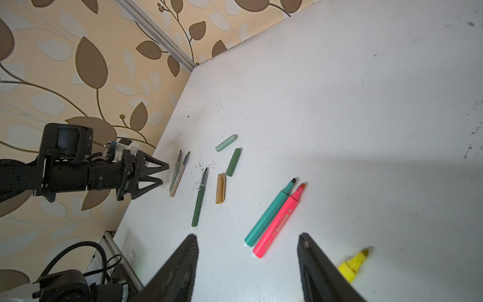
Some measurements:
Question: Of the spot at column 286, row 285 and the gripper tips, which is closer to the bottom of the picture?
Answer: the spot at column 286, row 285

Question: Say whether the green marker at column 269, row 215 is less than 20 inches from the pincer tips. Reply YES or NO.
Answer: YES

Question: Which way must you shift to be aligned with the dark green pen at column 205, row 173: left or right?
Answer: left

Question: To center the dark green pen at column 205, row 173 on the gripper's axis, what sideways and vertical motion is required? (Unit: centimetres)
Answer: 9.8 left and 14.2 down

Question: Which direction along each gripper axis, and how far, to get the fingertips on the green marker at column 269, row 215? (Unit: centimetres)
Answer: 3.5 right, 11.5 down and 12.7 forward

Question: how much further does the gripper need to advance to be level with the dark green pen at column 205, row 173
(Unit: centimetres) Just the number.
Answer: 27.1

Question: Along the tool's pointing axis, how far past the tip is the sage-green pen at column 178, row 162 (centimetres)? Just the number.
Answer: 36.1

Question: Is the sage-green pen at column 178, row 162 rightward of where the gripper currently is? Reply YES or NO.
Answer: NO

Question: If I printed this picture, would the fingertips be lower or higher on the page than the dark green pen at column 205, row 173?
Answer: lower

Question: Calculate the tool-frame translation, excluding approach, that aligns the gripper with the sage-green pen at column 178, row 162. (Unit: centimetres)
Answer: 19.9 left and 17.0 down

